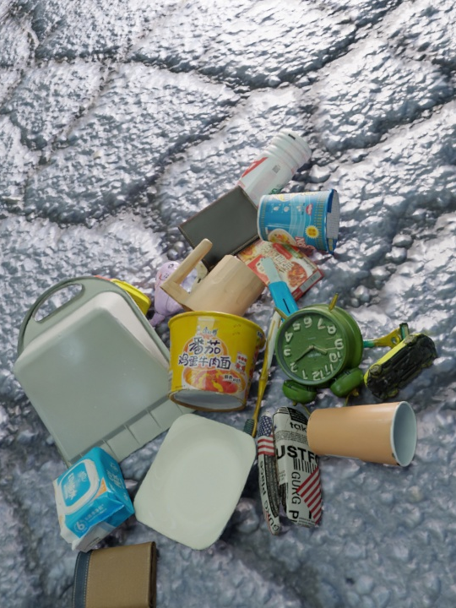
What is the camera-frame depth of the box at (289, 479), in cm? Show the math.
Edges: (280, 407), (298, 525)
Real span across the view ≈ 15.3 cm
Span in the image = √((298 - 280)² + (525 - 407)²) = 119 px
Focal length ≈ 770 px
Distance from the camera = focal length · real span / span in the image = 770 · 15.3 / 119 = 99.0 cm
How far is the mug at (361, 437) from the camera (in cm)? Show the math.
Edges: (306, 433), (416, 433)
Real span across the view ≈ 13.8 cm
Span in the image = 416 - 306 = 110 px
Distance from the camera = focal length · real span / span in the image = 770 · 13.8 / 110 = 96.6 cm
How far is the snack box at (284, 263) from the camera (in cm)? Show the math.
Edges: (255, 241), (306, 292)
Real span across the view ≈ 11.1 cm
Span in the image = √((306 - 255)² + (292 - 241)²) = 72 px
Distance from the camera = focal length · real span / span in the image = 770 · 11.1 / 72 = 118.7 cm
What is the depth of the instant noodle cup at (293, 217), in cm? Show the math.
Edges: (257, 221), (339, 221)
Real span across the view ≈ 12.4 cm
Span in the image = 339 - 257 = 82 px
Distance from the camera = focal length · real span / span in the image = 770 · 12.4 / 82 = 116.4 cm
